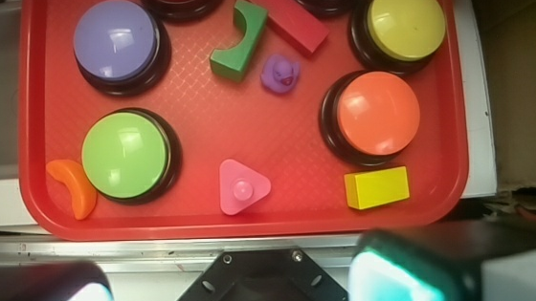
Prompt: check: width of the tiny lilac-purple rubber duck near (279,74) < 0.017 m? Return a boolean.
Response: false

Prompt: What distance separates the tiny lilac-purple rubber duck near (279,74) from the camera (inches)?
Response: Somewhere near 11.0 in.

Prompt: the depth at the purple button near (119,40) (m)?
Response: I'd estimate 0.273 m.

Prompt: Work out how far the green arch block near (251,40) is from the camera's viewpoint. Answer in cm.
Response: I'd say 27.4 cm.

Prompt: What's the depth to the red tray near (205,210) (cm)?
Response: 29.9 cm, roughly.

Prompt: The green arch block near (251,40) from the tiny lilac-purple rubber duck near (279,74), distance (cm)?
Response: Close to 3.8 cm.

